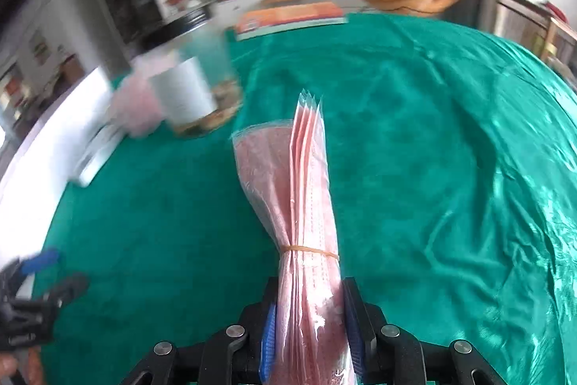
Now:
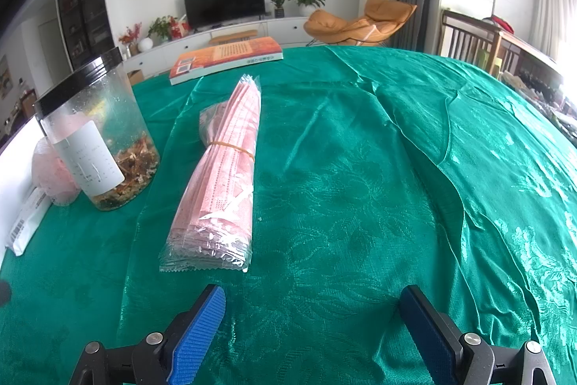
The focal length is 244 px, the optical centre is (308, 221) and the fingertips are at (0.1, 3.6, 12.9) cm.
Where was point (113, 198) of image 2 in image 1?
[201, 126]
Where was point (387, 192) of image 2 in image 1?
[438, 137]
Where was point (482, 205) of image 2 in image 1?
[514, 161]
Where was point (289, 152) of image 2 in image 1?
[359, 99]
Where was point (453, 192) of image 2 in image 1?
[491, 145]
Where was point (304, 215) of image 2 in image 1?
[374, 145]
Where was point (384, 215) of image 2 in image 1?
[436, 153]
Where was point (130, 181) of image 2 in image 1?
[218, 113]
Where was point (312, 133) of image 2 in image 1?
[378, 86]
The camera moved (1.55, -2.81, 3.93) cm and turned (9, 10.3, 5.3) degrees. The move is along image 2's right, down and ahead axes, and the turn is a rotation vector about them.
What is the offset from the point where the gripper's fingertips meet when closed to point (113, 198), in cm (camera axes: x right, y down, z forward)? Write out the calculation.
In image 1: (201, 126)
Lens distortion: too large to triangulate
Estimated depth ≈ 14.8 cm
Right of the camera ≈ -15.6 cm
Down from the camera ≈ -1.9 cm
From the fingertips = (right, down, depth) − fingertips = (-15.6, -1.9, 14.8) − (0.1, 3.6, 12.9) = (-15.7, -5.5, 1.9) cm
Between the fingers? no
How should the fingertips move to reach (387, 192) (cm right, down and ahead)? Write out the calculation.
In image 1: (438, 137)
Lens distortion: too large to triangulate
Estimated depth ≈ 15.4 cm
Right of the camera ≈ 5.2 cm
Down from the camera ≈ -1.9 cm
From the fingertips = (right, down, depth) − fingertips = (5.2, -1.9, 15.4) − (0.1, 3.6, 12.9) = (5.1, -5.5, 2.5) cm
Between the fingers? no
